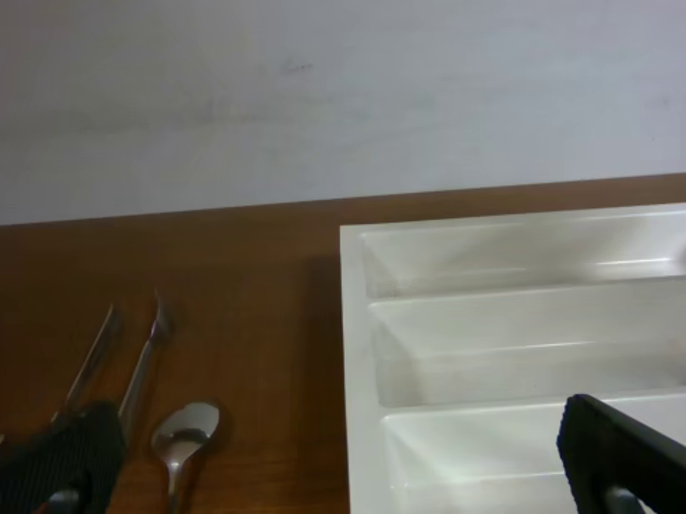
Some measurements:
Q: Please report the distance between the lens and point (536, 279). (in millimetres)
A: 437
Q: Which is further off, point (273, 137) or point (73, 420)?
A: point (273, 137)
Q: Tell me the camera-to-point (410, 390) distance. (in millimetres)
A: 325
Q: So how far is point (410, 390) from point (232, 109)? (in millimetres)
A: 417
